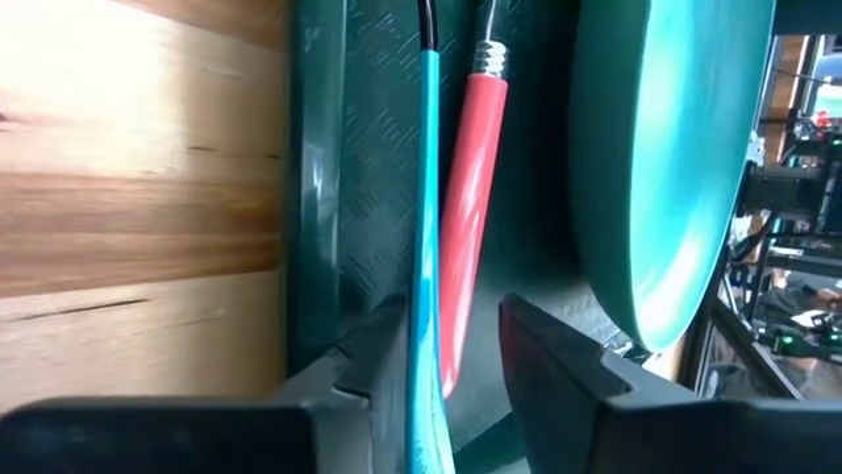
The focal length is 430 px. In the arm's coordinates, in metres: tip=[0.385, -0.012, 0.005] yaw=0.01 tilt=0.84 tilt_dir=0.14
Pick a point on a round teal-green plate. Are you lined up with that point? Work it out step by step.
Round teal-green plate: at (671, 171)
Spot straight below the gripper: (453, 311)
Gap right in the image ~ 0.206 m
Gap up in the image ~ 0.021 m
Image right, in the arm's axes = (cos(yaw), sin(yaw)) = (cos(0.01), sin(0.01)) = (1.000, 0.010)
Image up, in the arm's axes = (-sin(yaw), cos(yaw)) = (-0.010, 1.000)
Move = gap right * image right + gap up * image up = 0.206 * (1.000, 0.010) + 0.021 * (-0.010, 1.000) = (0.206, 0.023) m
Goal = tip + move = (0.385, -0.012) + (0.206, 0.023) = (0.591, 0.011) m
Length of the move = sqrt(0.206**2 + 0.023**2) = 0.207 m
Lined up (within 0.02 m)? 0.207 >= 0.02, so no
